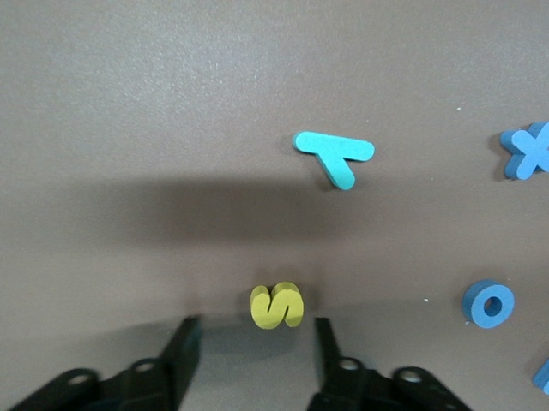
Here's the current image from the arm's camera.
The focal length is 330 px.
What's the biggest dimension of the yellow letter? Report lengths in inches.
1 inch
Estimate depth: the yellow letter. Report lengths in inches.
6 inches
